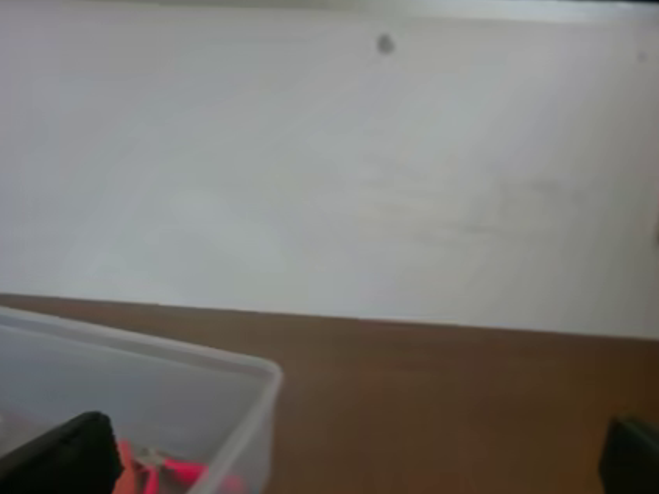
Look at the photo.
How far away from the viewer does pixel (292, 164) sit (centimetres)? -> 60.0cm.
Seen from the camera, which is farther off, pixel (452, 111) or pixel (117, 407)? -> Pixel (452, 111).
From the camera's point of view, is pixel (186, 432) or pixel (239, 285) farther away? -> Pixel (239, 285).
From the camera, how far is pixel (273, 95) (centimetres)? -> 57.6cm.
Can you tell if pixel (514, 117) is more than 30cm away from the camera? Yes or no? -> Yes.
